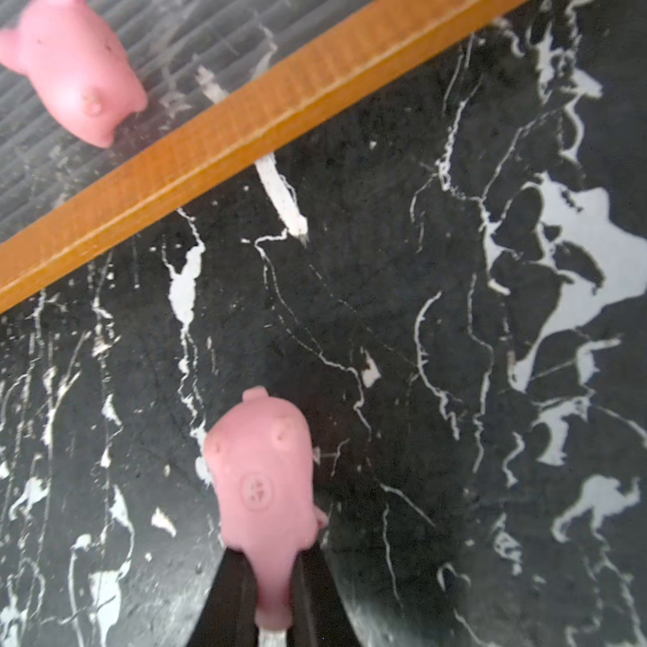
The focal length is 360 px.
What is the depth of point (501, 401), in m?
0.104
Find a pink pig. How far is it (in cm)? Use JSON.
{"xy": [61, 48], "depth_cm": 10.6}
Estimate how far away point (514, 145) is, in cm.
11.0
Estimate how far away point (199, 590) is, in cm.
12.3
